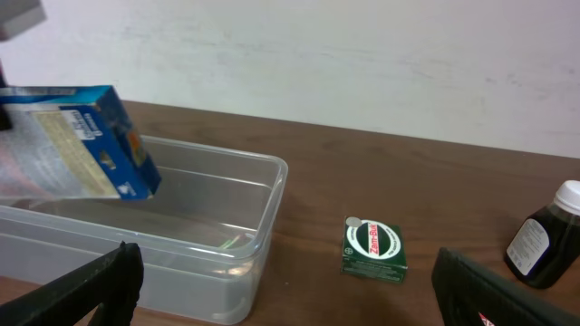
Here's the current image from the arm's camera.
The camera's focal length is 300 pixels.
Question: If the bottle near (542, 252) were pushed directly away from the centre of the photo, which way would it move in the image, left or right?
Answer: right

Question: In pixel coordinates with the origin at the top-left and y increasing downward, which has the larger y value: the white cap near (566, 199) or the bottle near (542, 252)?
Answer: the bottle

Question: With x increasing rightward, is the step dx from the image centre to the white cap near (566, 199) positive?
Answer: yes

